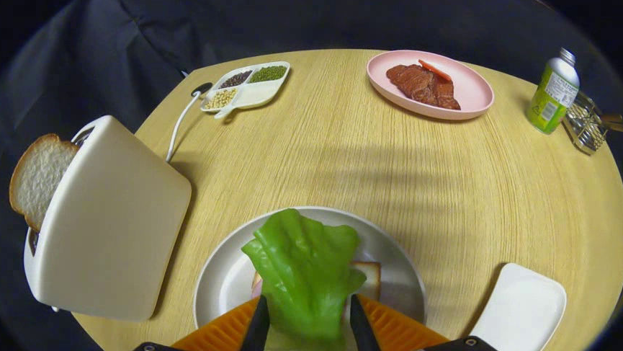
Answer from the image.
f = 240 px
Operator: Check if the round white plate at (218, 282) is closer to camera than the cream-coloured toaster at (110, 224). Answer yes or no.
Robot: No
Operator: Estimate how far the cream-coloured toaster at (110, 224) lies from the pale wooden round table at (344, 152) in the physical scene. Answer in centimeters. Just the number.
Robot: 26.6
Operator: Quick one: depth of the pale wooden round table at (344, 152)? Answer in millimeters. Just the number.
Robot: 281
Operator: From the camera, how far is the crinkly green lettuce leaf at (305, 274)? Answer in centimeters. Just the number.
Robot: 12.9
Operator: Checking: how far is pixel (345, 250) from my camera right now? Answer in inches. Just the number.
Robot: 5.9
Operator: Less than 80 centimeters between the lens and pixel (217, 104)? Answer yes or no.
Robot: Yes
